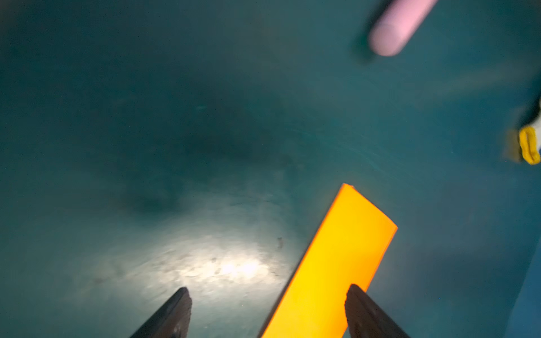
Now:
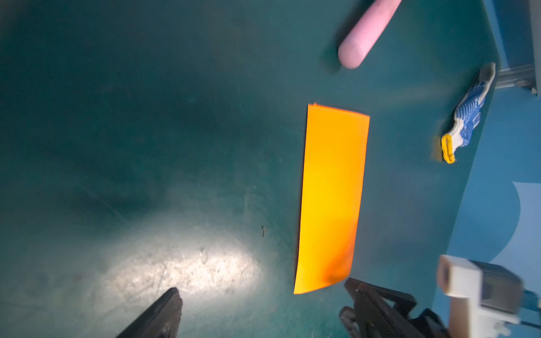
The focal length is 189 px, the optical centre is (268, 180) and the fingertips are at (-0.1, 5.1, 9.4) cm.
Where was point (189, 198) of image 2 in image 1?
[200, 208]
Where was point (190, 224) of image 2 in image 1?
[201, 234]
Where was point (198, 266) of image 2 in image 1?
[210, 275]
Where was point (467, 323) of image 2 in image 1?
out of view
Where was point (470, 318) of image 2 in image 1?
out of view
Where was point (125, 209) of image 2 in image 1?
[138, 218]
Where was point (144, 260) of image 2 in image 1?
[157, 267]
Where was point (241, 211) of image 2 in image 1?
[254, 221]
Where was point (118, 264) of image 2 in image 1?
[133, 270]
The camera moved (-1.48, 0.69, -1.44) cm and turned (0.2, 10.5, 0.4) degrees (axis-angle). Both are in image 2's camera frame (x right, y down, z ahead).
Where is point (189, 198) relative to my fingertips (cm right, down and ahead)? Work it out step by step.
In image 1: (200, 208)
Lens distortion: small
With the camera's turn undone = (200, 208) rotated by (-0.2, -10.5, -0.4) degrees = (158, 212)
Shift in x = 158 − 189 = -31 px
Pixels from centre = 158 − 268 = -110 px
Depth = (focal length × move right − pixels from centre × move ahead) ÷ shift = (189 × (-1.48) − (-110) × (-1.44)) ÷ (-31) = (-279.72 − 158.4) ÷ (-31) = -438.12 ÷ (-31) = 14.1 cm
Right of the camera = (x − centre x) × depth ÷ focal length = (189 − 268) × 14.1 ÷ 189 = -5.9 cm
Down from the camera = (y − centre y) × depth ÷ focal length = (198 − 180) × 14.1 ÷ 189 = 1.3 cm
Offset = (right, down, depth) − fingertips = (-5.9, 1.3, 14.1) − (-0.1, 5.1, 9.4) = (-5.8, -3.8, 4.7) cm
Is that point where the fingertips would close? no
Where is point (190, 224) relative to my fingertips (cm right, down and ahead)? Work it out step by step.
In image 1: (201, 234)
Lens distortion: small
With the camera's turn undone = (201, 234) rotated by (-0.2, -10.5, -0.4) degrees = (159, 240)
Shift in x = 159 − 190 = -31 px
Pixels from centre = 159 − 268 = -109 px
Depth = (focal length × move right − pixels from centre × move ahead) ÷ shift = (189 × (-1.48) − (-109) × (-1.44)) ÷ (-31) = (-279.72 − 156.96) ÷ (-31) = -436.68 ÷ (-31) = 14.1 cm
Right of the camera ≈ -5.8 cm
Down from the camera ≈ 3.1 cm
Offset = (right, down, depth) − fingertips = (-5.8, 3.1, 14.1) − (-0.1, 5.1, 9.4) = (-5.7, -2.0, 4.7) cm
Is that point where the fingertips would close? no
